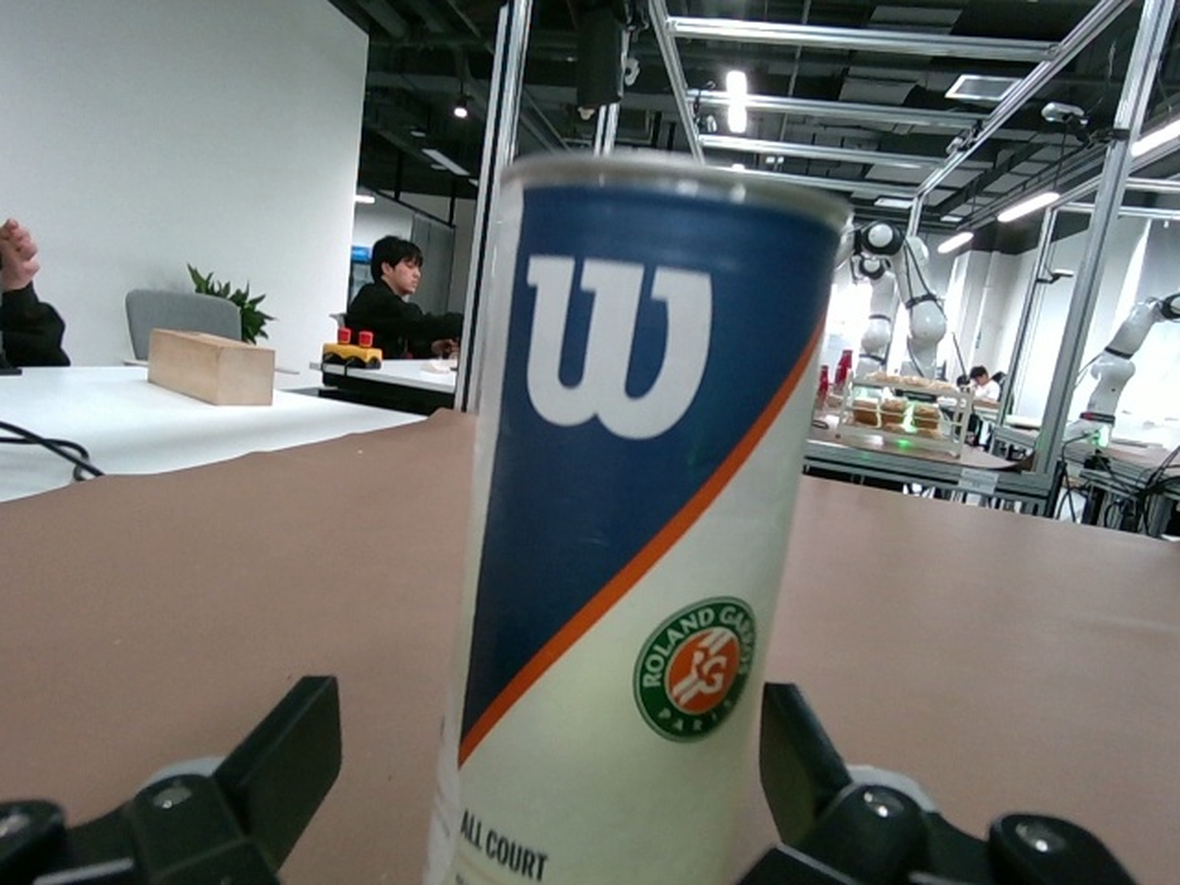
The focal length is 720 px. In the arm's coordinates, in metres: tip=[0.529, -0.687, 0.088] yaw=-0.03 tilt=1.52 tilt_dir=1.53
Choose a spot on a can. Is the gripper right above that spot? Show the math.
Can: at (627, 535)
Where the gripper would land: below the picture
Offset right in the picture ≈ 0.010 m
Offset up in the picture ≈ -0.028 m (measured in the arm's xy plane; from this camera angle, the point appears above the landing spot)
Picture right, in the arm's axes = (cos(yaw), sin(yaw)) = (cos(-0.03), sin(-0.03)) = (1.000, -0.030)
Picture up, in the arm's axes = (-sin(yaw), cos(yaw)) = (0.030, 1.000)
Move = offset right × picture right + offset up × picture up = 0.010 × (1.000, -0.030) + (-0.028) × (0.030, 1.000) = (0.009, -0.028) m
Goal = tip + move = (0.529, -0.687) + (0.009, -0.028) = (0.538, -0.715) m
Length of the move = √(0.009² + (-0.028)²) = 0.029 m
Lined up (within 0.02 m)? 0.029 ≥ 0.02, so no
